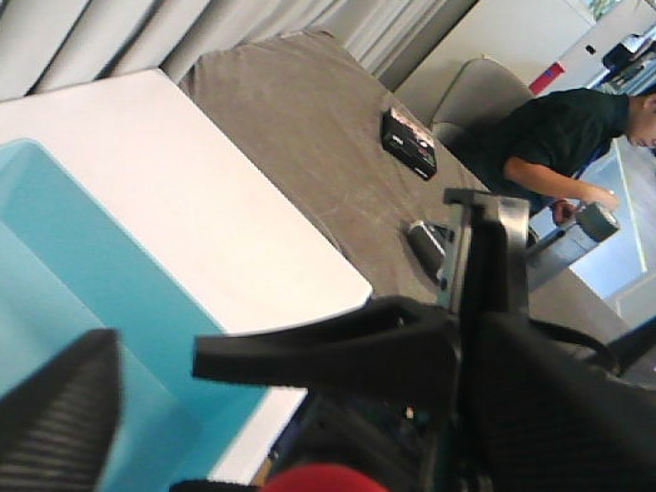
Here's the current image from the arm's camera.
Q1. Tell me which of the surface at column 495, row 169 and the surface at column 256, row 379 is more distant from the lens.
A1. surface at column 495, row 169

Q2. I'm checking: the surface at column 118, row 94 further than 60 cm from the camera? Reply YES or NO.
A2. YES

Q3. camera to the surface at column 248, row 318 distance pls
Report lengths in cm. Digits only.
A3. 75.3

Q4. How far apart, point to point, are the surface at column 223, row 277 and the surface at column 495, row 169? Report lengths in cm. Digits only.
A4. 167.9

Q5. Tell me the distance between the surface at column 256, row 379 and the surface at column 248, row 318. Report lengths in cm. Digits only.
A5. 57.0

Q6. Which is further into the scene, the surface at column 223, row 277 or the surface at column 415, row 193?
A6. surface at column 415, row 193

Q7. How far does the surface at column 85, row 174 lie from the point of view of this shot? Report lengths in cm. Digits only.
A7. 71.3

